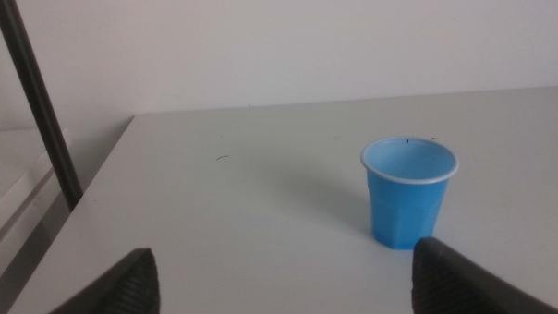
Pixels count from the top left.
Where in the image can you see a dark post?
(37, 102)
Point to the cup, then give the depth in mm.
(409, 191), 319 mm
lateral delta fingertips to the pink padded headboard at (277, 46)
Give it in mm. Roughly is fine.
Pink padded headboard not found
